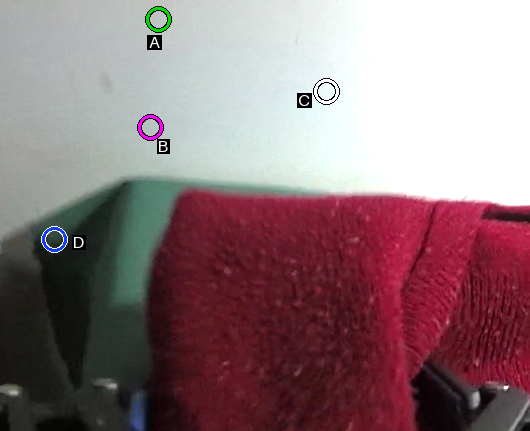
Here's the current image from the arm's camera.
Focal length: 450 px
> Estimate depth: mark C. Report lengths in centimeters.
34.9 centimetres.
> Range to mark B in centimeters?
34.1 centimetres.
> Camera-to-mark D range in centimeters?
37.7 centimetres.
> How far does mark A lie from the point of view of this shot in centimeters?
29.4 centimetres.
